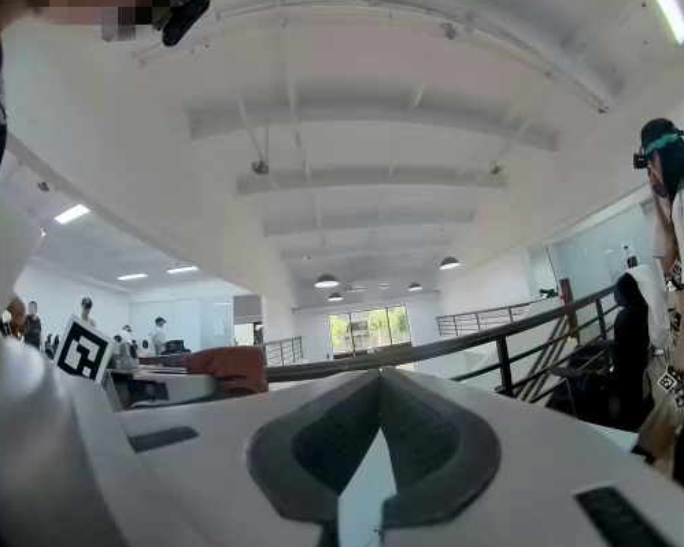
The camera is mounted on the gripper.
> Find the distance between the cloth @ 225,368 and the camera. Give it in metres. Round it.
0.24 metres
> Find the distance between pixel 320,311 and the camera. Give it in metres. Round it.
7.26 metres
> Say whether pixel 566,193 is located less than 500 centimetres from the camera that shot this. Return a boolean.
true
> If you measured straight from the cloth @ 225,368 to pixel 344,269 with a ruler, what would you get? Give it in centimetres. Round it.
663 centimetres
